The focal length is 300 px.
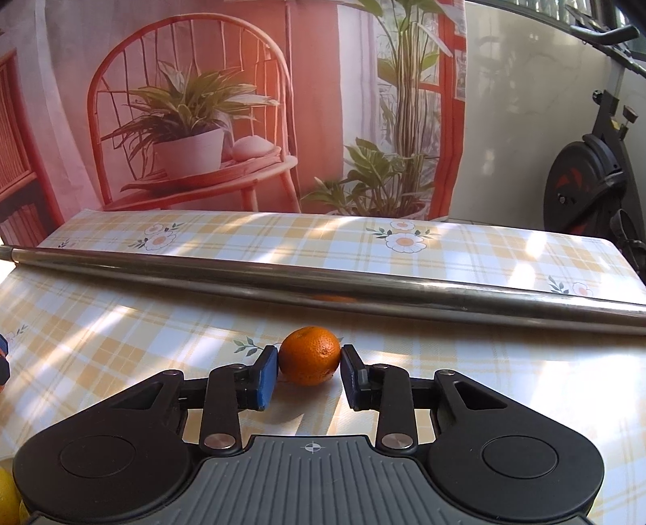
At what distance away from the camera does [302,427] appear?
14.9cm

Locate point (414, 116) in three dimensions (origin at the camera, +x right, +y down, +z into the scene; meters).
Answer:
(0.259, -0.407, 0.630)

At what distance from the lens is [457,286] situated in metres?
0.18

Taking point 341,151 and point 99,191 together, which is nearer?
point 99,191

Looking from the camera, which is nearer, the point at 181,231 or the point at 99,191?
the point at 181,231

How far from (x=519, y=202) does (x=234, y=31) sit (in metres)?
1.24

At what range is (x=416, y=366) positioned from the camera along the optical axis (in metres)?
0.17

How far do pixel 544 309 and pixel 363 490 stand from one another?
196 mm

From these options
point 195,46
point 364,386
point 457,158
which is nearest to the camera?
point 364,386

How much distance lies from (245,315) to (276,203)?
0.48 metres

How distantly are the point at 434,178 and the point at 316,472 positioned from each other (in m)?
0.86

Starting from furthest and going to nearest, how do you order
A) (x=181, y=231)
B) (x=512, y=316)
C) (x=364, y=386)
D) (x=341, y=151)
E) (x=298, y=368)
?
(x=341, y=151) → (x=181, y=231) → (x=512, y=316) → (x=298, y=368) → (x=364, y=386)

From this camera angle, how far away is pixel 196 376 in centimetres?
17.7

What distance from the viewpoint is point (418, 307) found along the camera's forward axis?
186 millimetres

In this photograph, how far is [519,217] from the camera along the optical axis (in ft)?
3.56

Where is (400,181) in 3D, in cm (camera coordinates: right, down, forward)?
(23.8, -26.3, 73.0)

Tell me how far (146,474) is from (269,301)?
0.17 m

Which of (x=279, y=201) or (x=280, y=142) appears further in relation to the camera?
(x=279, y=201)

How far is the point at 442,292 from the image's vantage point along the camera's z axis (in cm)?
18.1

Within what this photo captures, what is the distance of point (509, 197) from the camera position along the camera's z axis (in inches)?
41.70

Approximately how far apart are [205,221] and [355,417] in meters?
0.29

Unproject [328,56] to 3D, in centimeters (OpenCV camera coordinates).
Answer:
(3.9, -45.9, 48.8)

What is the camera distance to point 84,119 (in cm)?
39.1
